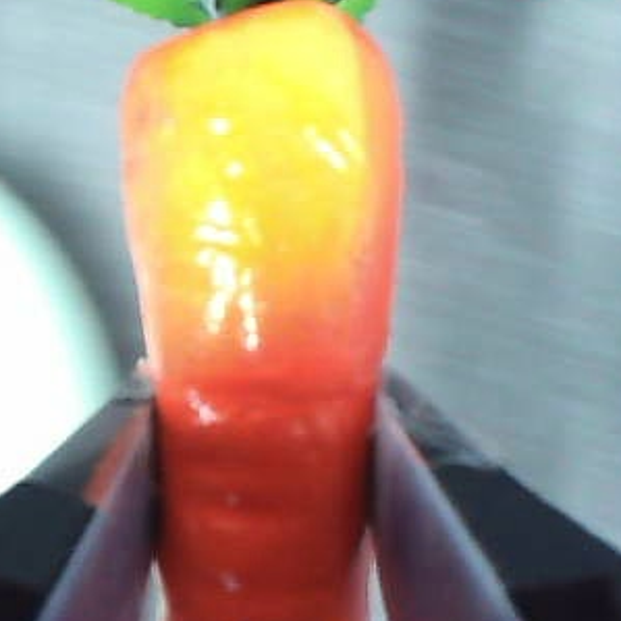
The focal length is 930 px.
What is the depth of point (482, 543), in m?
0.088
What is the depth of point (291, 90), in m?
0.111
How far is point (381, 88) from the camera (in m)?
0.117
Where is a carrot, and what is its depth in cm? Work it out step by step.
Pixel: (260, 146)
Opposite edges: (150, 361), (383, 352)
Size in the image = sqrt((383 - 150)^2 + (361 - 352)^2) = 233 px
Real size: about 2.9 cm
Distance = focal length * real size / size in the image = 930 * 2.9 / 233 = 11.6 cm
